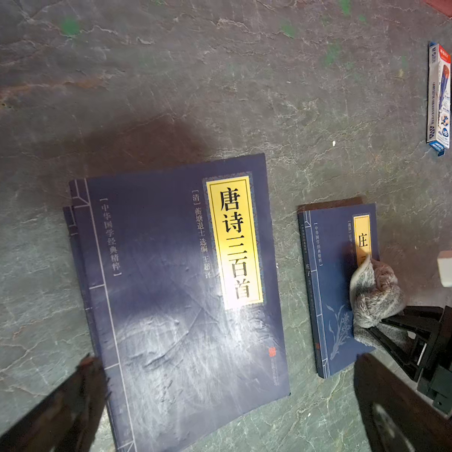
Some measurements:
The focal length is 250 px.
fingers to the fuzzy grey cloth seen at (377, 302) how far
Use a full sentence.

The distance separating the fuzzy grey cloth seen at (377, 302) from the fingertips is 0.260 m.

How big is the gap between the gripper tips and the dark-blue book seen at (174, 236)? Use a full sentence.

The distance from the fingertips to the dark-blue book seen at (174, 236) is 0.101 m.

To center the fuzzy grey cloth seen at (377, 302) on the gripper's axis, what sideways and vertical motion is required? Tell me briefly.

You'd move 0.169 m right and 0.118 m down.

